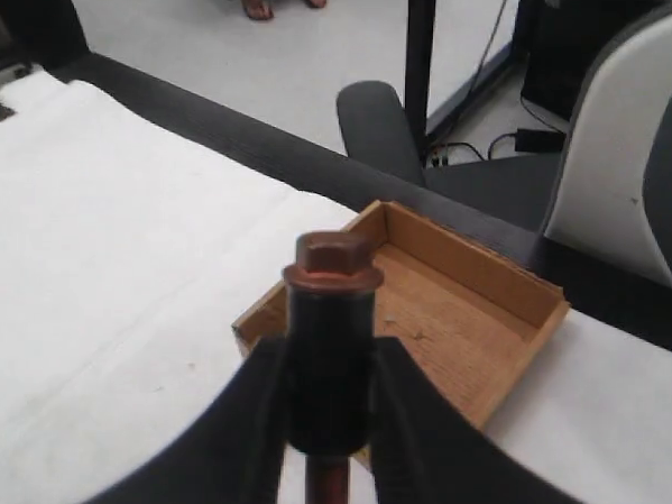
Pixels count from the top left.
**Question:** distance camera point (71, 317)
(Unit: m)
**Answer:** 0.412

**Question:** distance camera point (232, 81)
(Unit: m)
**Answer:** 1.990

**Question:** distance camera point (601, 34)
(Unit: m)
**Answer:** 1.339

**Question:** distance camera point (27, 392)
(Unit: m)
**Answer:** 0.373

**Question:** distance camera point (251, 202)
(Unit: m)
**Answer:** 0.480

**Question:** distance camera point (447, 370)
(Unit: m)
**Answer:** 0.357

